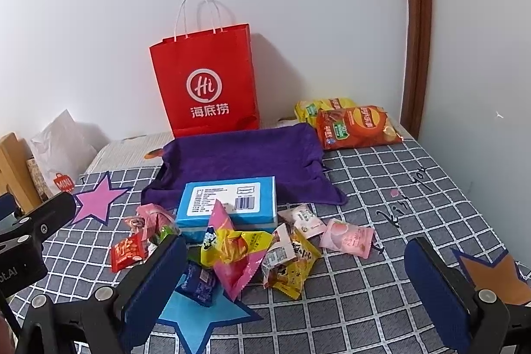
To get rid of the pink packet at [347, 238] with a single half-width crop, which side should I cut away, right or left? right
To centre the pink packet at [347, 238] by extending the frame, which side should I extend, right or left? right
